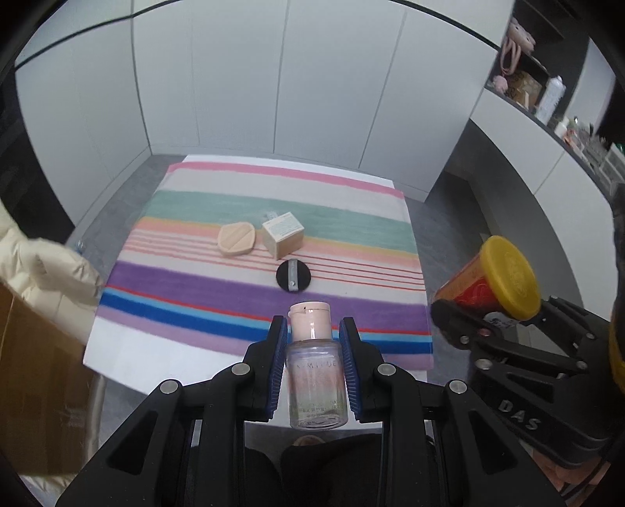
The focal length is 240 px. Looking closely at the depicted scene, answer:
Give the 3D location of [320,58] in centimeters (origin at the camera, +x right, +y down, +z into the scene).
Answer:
(4.0, -88.7, 75.5)

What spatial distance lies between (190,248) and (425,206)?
1310 mm

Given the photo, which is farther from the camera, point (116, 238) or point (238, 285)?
point (116, 238)

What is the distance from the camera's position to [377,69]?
75.2cm

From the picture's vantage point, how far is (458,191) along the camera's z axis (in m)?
1.49

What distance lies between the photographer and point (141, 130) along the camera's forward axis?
1076 mm

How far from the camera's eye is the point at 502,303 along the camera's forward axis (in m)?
0.10

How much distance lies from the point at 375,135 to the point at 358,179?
68.0 cm

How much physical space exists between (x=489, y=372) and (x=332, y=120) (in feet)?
3.93

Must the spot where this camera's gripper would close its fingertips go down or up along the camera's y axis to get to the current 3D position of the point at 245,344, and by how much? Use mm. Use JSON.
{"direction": "down", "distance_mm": 76}

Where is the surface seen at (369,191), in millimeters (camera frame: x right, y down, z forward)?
(136, -169, 532)

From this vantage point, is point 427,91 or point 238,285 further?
point 427,91

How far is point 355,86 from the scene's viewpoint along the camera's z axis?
84.5 centimetres

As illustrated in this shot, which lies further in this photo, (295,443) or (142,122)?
(142,122)

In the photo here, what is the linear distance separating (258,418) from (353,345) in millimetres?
48

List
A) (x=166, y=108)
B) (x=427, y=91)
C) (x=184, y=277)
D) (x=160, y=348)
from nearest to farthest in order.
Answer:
1. (x=160, y=348)
2. (x=184, y=277)
3. (x=427, y=91)
4. (x=166, y=108)

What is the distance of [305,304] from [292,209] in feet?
1.21

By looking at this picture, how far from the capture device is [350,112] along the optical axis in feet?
3.16

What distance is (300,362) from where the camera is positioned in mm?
102

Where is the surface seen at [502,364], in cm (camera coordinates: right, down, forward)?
(8.2, 4.3, 7.1)

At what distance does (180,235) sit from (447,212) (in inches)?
56.83

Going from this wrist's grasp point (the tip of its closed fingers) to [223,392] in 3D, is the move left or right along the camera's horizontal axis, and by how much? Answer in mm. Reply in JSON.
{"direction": "left", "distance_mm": 27}

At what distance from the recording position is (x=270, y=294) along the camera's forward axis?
35.6cm

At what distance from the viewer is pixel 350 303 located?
365 millimetres

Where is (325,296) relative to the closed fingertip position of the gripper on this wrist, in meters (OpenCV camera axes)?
(0.023, 0.017, 0.236)

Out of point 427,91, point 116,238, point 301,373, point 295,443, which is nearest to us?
point 301,373

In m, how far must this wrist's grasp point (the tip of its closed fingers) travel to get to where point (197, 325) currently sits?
0.25
